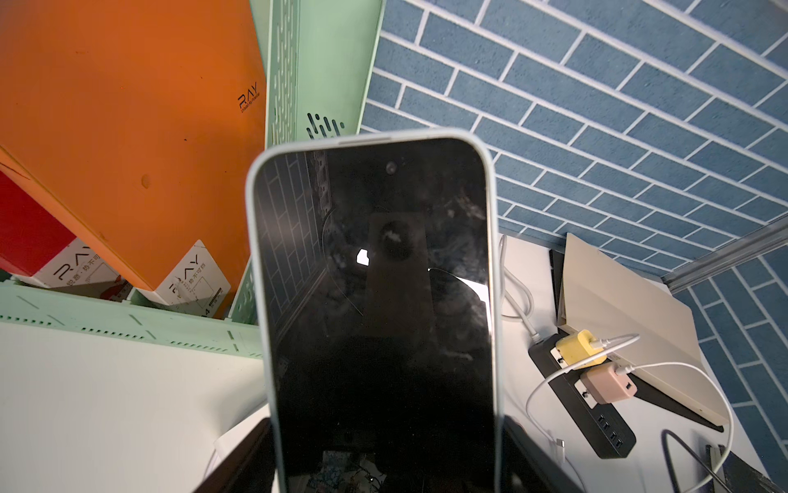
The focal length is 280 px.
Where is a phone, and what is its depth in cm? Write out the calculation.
Pixel: (370, 211)
Endpoints: (258, 318), (493, 309)
Size in the image = √((493 − 258)² + (318 − 309)²) = 235 px
True size ≈ 6.5 cm
Depth = focal length × true size / size in the image = 280 × 6.5 / 235 = 7.7 cm
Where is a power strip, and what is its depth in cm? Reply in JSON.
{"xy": [605, 430], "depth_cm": 36.2}
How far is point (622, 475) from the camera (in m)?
0.378
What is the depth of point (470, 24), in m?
0.338
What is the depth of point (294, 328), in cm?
7.9
